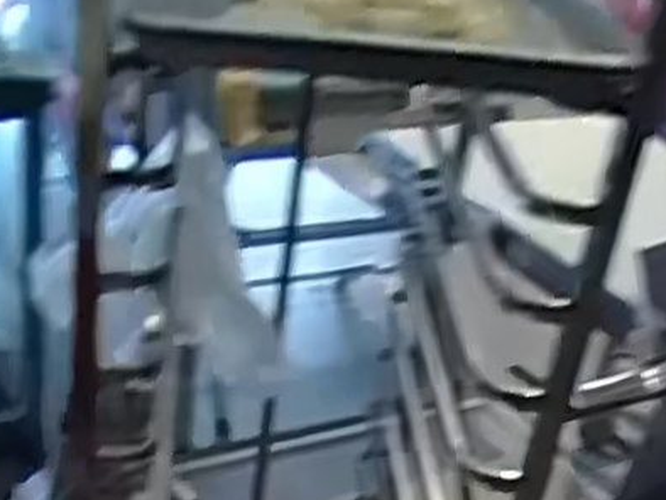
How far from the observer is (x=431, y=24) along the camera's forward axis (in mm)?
968

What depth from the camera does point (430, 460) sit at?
1.901 metres

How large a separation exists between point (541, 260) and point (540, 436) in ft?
2.346

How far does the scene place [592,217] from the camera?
0.955 metres

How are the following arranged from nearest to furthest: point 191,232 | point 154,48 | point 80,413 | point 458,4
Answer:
point 154,48 → point 458,4 → point 191,232 → point 80,413

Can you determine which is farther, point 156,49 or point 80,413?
point 80,413

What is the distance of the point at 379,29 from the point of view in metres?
0.899

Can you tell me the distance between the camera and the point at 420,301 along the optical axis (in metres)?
1.711

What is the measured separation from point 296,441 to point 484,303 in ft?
3.200

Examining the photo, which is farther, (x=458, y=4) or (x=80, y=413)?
(x=80, y=413)

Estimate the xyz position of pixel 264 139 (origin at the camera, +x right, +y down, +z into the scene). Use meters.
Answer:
(-0.144, -0.228, 2.309)

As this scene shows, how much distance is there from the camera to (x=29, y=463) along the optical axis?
2.448 metres

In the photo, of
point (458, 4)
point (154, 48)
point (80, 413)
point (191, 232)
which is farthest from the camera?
point (80, 413)

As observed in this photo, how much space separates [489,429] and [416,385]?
199 mm

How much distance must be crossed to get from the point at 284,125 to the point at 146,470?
31.18 inches

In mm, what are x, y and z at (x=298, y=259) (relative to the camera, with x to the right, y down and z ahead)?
(-95, 26, 2964)

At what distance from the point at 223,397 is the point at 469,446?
82.9 cm

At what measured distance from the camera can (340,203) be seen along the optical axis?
275.4 centimetres

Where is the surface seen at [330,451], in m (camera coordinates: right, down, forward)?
(-0.006, 0.502, 2.708)

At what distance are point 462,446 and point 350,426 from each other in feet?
2.917

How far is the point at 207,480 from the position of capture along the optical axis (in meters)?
2.484

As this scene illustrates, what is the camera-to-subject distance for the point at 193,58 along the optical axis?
87.4 cm

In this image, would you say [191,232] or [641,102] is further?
[191,232]
